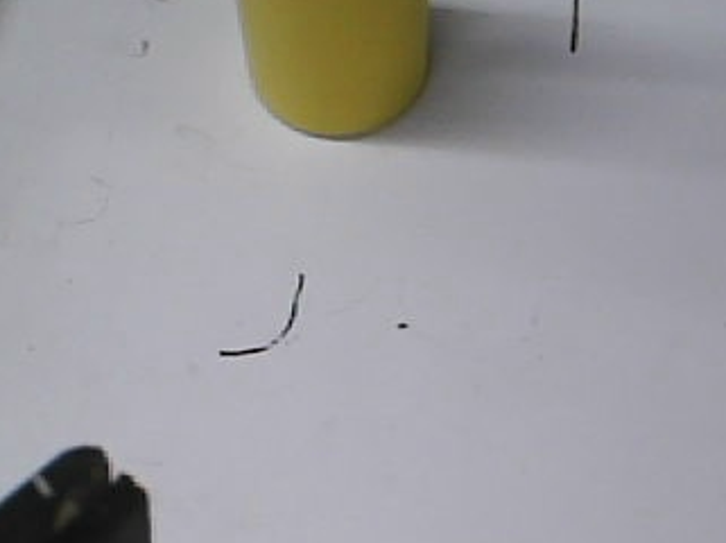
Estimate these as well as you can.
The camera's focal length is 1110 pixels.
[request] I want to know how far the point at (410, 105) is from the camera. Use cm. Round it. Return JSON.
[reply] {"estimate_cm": 39}
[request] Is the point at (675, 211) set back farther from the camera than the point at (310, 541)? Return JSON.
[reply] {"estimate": true}
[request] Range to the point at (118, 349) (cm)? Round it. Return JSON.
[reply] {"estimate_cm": 35}
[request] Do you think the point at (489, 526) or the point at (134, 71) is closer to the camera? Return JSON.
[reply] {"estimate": "point at (489, 526)"}
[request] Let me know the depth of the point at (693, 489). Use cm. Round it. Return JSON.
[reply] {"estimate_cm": 32}
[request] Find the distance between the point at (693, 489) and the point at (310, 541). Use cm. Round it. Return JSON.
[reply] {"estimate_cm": 11}
